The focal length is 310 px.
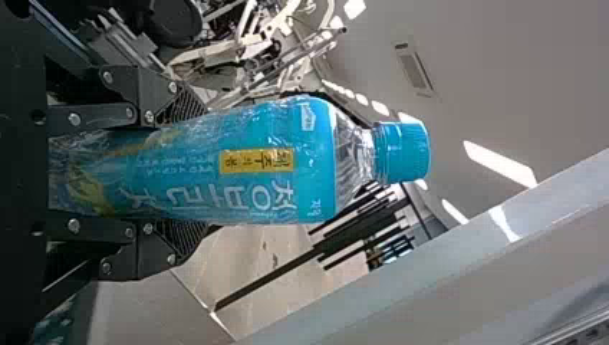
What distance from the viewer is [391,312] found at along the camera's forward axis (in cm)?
20.0

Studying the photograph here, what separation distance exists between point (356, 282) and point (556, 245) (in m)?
0.127

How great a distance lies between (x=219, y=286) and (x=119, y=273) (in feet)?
4.459

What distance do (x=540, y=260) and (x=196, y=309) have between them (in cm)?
113.6

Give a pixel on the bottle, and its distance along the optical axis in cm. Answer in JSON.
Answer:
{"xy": [244, 163], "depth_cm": 12.1}

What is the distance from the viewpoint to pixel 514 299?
20.0 centimetres

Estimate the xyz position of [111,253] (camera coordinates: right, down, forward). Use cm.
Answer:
(-7.6, 3.2, 11.9)

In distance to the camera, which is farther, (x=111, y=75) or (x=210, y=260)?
(x=210, y=260)

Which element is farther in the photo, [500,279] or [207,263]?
[207,263]

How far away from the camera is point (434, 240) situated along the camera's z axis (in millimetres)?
217

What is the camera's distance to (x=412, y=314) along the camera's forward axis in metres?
0.200

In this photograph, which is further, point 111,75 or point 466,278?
point 466,278

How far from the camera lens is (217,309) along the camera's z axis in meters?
1.212

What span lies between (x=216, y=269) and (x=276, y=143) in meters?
1.420

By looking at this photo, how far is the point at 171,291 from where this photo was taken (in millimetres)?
1031

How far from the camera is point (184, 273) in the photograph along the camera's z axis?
1.171 metres

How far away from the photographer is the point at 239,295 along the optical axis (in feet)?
3.938

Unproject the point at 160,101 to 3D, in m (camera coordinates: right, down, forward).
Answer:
(-0.068, -0.032, 0.141)
